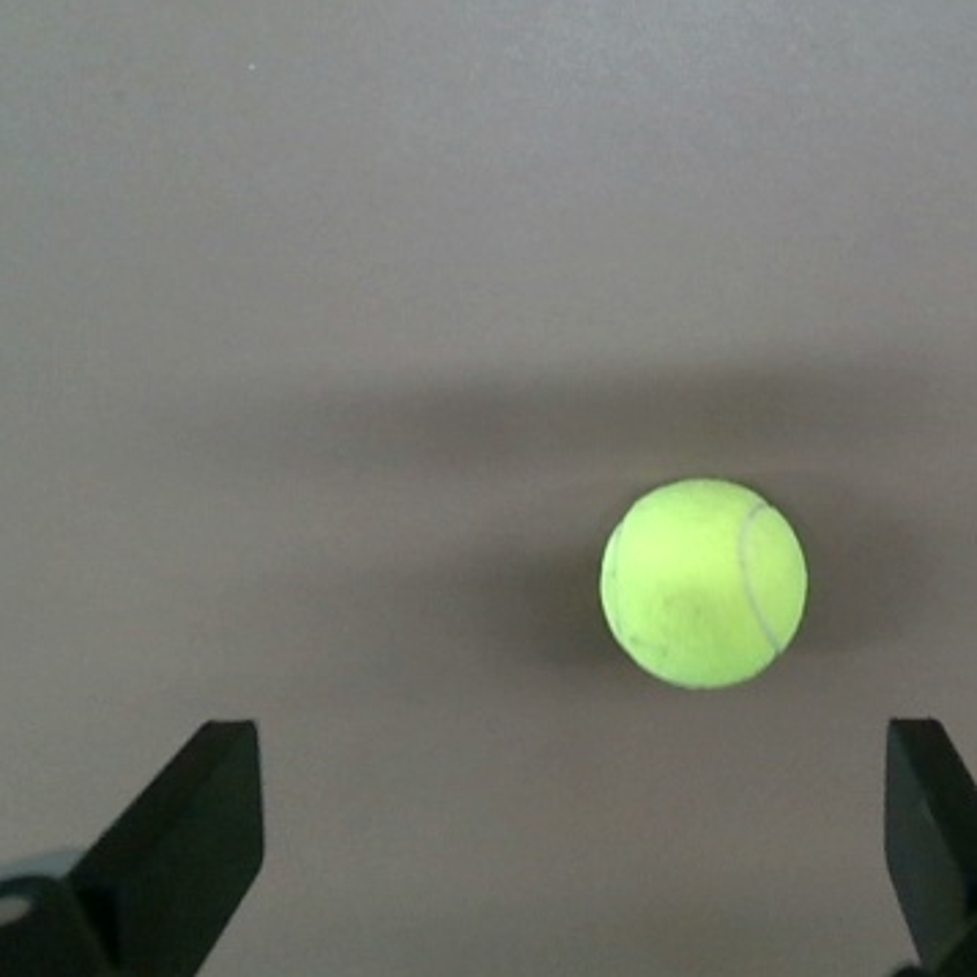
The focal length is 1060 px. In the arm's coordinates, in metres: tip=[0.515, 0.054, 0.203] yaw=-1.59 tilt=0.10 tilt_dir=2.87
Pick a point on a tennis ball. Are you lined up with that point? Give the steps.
Tennis ball: pixel (704, 565)
Going straight down, the gripper lands at: (627, 415)
Error right in the picture: about 0.025 m
Error up in the picture: about -0.035 m
Picture right, in the arm's axes = (cos(yaw), sin(yaw)) = (cos(-1.59), sin(-1.59)) = (-0.019, -1.000)
Picture up, in the arm's axes = (-sin(yaw), cos(yaw)) = (1.000, -0.019)
Move = error right * picture right + error up * picture up = 0.025 * (-0.019, -1.000) + (-0.035) * (1.000, -0.019) = (-0.035, -0.024) m
Goal = tip + move = (0.515, 0.054) + (-0.035, -0.024) = (0.480, 0.030) m
Distance to move = sqrt((-0.035)^2 + (-0.024)^2) = 0.042 m
Lined up (within 0.02 m)? 0.042 >= 0.02, so no
